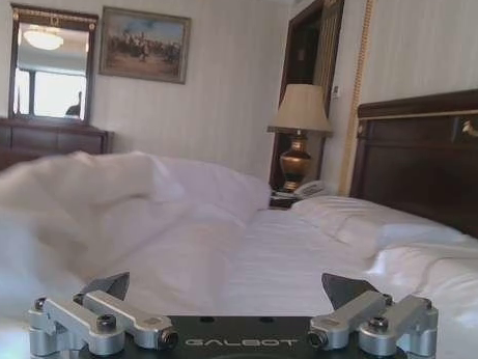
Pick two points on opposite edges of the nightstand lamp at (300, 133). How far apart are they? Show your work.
Physical size ≈ 55.4 cm
Edge pixels: (290, 84), (308, 166)
Size in pixels = √((308 − 290)² + (166 − 84)²) = 84 px
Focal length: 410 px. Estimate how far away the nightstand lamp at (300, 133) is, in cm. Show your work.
Depth = focal length × physical size / size in pixels = 410 × 55.4 / 84 = 270.4 cm
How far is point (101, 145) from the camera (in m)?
3.333
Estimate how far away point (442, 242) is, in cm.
134.5
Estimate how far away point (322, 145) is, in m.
2.835
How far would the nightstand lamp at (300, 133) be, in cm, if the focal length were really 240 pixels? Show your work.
Depth = focal length × physical size / size in pixels = 240 × 55.4 / 84 = 158.3 cm
